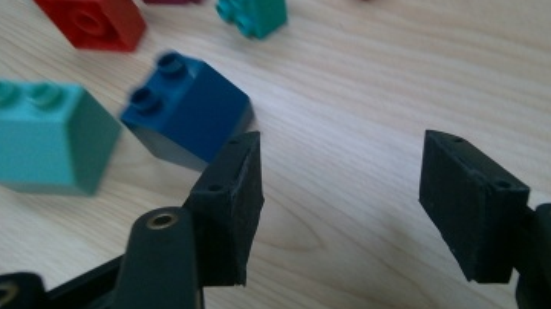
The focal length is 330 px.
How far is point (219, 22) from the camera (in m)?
0.17
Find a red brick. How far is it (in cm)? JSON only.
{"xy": [89, 8], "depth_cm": 13.3}
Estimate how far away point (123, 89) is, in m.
0.14
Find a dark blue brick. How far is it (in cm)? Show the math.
Position in the image: (190, 109)
Edge pixels: (155, 154), (218, 73)
Apparent size = sqrt((218 - 155)^2 + (154 - 73)^2) = 103 px
Actual size ≈ 3.8 cm
Depth = focal length * actual size / apparent size = 330 * 3.8 / 103 = 12.2 cm
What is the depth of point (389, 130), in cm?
13.2
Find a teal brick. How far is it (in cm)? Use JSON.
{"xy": [46, 136], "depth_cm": 10.8}
